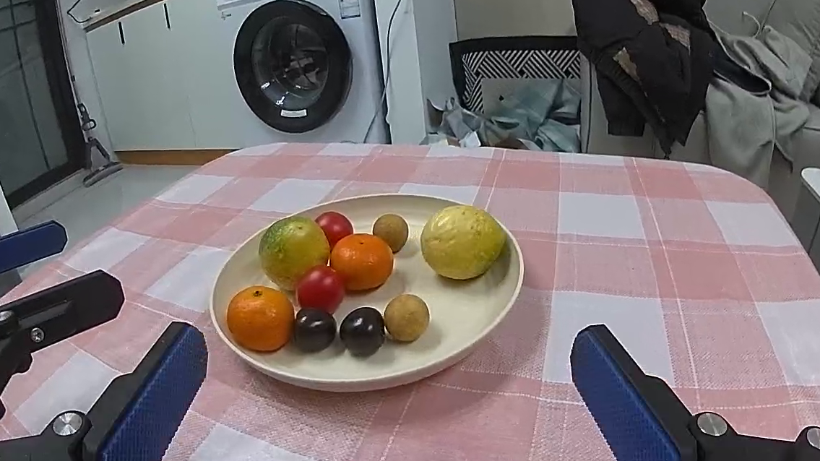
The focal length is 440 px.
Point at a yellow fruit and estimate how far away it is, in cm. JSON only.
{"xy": [406, 315], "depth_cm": 23.4}
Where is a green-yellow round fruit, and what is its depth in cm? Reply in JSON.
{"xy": [462, 240], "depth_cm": 26.5}
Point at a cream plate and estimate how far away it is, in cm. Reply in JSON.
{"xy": [467, 312], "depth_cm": 25.7}
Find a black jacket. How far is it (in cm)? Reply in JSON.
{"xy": [647, 38], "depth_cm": 80.6}
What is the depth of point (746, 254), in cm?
25.7
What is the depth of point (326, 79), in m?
1.489
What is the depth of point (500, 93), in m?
1.769
